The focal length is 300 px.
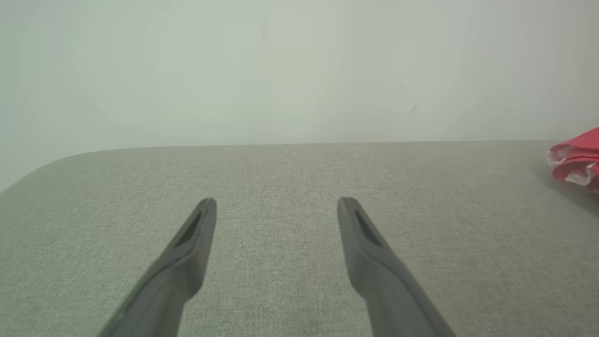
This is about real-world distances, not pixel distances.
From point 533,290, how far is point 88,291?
292mm

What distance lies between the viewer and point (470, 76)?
555mm

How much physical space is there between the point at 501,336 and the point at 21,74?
71.9cm

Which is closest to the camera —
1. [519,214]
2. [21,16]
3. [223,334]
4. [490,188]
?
[223,334]

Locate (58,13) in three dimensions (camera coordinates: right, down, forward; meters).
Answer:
(-0.378, -0.247, 0.444)

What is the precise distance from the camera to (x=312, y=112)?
555mm

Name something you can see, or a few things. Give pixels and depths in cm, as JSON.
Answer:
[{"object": "plain pale wall", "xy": [272, 58], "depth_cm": 50.9}]

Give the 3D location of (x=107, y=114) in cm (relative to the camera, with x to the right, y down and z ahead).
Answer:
(-34.9, -10.0, 51.7)

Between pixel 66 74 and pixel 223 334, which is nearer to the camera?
pixel 223 334

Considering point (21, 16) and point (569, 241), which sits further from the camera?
point (21, 16)

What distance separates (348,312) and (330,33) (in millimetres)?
447

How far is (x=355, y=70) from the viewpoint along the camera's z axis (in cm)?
53.1

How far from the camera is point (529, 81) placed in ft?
1.862

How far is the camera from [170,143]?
1.809 feet

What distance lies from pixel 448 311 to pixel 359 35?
1.464 feet

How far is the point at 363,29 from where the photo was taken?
505 mm

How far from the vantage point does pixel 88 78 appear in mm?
488

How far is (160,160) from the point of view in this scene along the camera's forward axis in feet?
1.163
